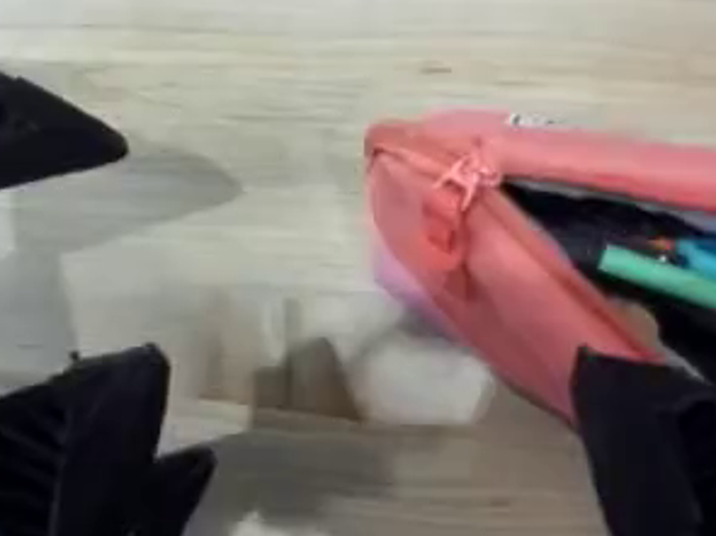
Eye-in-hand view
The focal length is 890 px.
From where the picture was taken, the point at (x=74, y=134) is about 26.2 cm away.
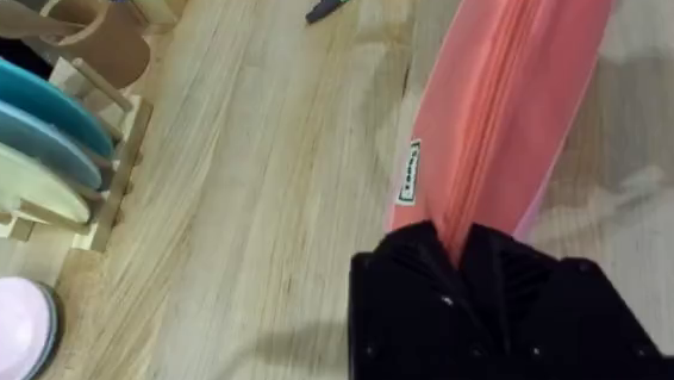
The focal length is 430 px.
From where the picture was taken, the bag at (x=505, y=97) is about 16.6 cm away.
